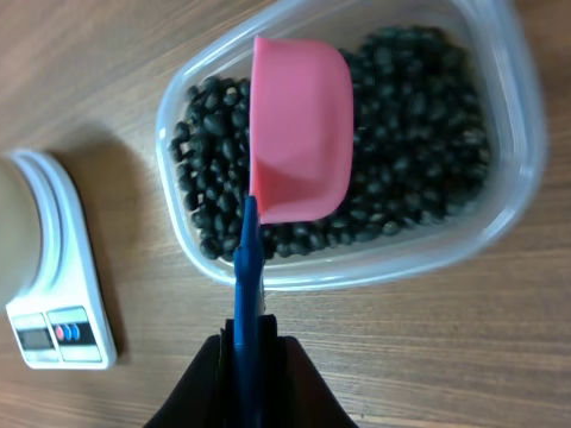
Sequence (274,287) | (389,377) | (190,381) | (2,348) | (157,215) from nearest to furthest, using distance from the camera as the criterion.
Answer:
(190,381)
(274,287)
(389,377)
(157,215)
(2,348)

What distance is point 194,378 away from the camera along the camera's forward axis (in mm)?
69

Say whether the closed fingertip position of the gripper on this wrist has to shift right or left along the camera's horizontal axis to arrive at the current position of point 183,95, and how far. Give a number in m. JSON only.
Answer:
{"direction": "left", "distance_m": 0.044}

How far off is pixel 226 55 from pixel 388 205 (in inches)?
4.05

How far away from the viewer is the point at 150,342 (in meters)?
0.325

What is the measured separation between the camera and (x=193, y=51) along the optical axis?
0.273m

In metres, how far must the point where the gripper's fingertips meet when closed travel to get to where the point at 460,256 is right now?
0.087

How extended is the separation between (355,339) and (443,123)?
134 mm

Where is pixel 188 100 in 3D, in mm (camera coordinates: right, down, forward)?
(-50, -58, 193)

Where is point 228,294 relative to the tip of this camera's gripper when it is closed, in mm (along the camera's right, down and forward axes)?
(-34, 24, 185)

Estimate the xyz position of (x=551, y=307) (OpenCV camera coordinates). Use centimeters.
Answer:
(12.5, 4.4, 19.1)

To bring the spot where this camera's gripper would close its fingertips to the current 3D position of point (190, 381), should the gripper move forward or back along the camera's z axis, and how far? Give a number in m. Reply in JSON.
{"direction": "back", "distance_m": 0.027}

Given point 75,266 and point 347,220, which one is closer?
point 347,220

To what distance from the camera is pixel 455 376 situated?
0.702 ft

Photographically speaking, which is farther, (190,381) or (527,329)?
(527,329)

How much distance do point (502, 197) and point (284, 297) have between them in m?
0.156

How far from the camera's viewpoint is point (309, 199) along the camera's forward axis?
0.137 meters

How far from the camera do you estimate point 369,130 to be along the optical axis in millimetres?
196

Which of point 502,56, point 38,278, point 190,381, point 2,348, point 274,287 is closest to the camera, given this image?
point 190,381

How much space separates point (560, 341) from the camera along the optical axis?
191 mm

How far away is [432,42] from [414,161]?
0.167 feet

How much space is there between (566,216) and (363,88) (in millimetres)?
110

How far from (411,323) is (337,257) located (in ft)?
0.269

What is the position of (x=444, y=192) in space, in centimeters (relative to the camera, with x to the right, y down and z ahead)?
(6.8, -0.9, 17.2)

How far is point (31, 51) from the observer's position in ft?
1.201

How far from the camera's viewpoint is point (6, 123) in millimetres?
401

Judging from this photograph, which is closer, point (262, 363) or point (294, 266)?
point (262, 363)
